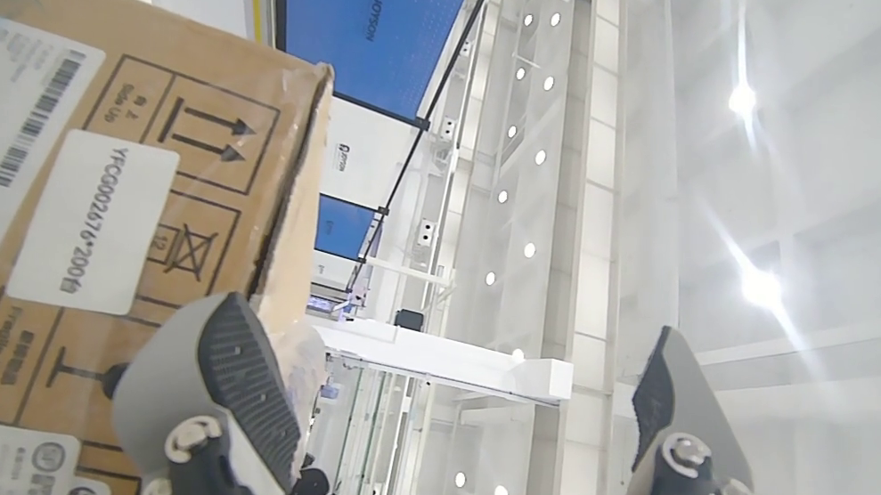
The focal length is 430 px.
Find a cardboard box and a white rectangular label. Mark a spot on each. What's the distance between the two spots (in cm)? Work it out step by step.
Cardboard box: pixel (187, 87), depth ≈ 12.3 cm
White rectangular label: pixel (88, 240), depth ≈ 10.6 cm
Difference in the image plane ≈ 5.1 cm
Depth difference = 12.3 − 10.6 = 1.7 cm
Total distance = √(difference in the image plane² + depth difference²) = √(5.1² + 1.7²) = 5.4 cm
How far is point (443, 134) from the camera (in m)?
7.523
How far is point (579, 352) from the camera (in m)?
5.509
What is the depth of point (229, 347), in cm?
9.5
